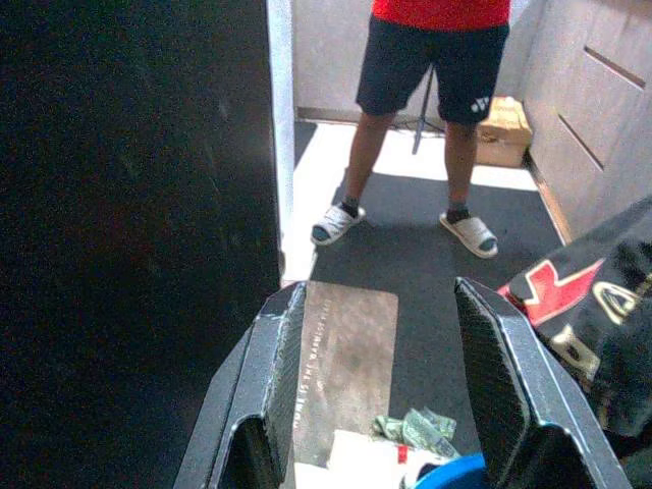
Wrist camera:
From the lens, the spot at (502,453) is about 7.5 cm away.
The estimated depth of the spot at (588,436) from the camera is 6.5 cm.
The distance separating the spot at (517,451) and the spot at (319,265) is roughly 125.8 cm.
Measured in 3D, the distance from the spot at (588,436) to the spot at (502,453) is 1.6 cm.
Out of the spot at (627,106) and the spot at (517,451), the one further from the camera is the spot at (627,106).
The scene depth at the spot at (319,265) is 132.8 cm.
